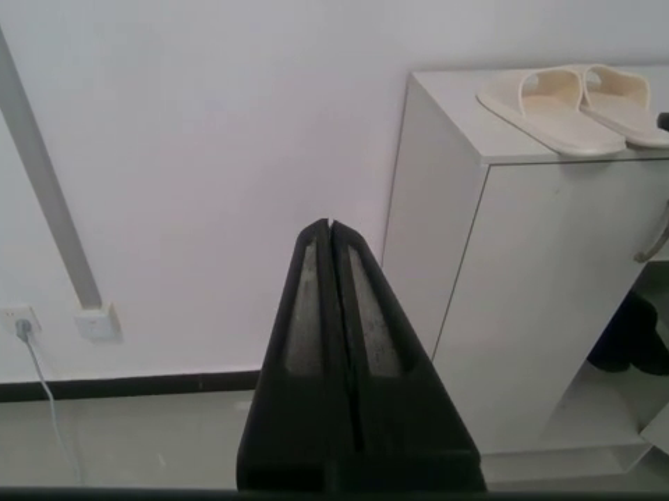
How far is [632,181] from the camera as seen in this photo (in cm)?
51.9

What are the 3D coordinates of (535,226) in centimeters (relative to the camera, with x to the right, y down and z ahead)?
(22.5, -2.7, 53.2)

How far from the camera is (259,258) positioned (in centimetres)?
84.4

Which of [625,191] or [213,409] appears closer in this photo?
[625,191]

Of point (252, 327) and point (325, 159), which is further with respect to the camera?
point (252, 327)

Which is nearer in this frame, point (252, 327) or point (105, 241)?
point (105, 241)

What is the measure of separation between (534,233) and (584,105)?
156 mm

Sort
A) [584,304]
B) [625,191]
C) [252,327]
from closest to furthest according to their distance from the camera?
[625,191]
[584,304]
[252,327]

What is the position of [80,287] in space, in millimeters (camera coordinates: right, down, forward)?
(-474, 68, 796)

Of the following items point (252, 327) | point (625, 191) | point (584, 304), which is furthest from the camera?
point (252, 327)

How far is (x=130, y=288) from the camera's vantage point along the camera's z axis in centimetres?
83.6

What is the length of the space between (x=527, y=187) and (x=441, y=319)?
21.0cm

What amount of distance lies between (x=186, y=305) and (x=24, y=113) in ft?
1.43

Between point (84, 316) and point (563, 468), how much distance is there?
3.569 ft

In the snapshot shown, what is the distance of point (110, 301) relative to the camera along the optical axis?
0.84 meters

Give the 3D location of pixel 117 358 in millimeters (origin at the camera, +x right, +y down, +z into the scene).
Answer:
(-475, 236, 942)

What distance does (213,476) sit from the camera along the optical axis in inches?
36.18

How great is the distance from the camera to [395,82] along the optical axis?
0.70 metres

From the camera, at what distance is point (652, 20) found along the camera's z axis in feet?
2.40

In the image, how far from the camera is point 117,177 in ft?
2.31

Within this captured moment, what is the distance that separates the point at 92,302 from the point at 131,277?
9.7 cm

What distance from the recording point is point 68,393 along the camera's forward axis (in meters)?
0.97

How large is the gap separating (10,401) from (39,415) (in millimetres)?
80
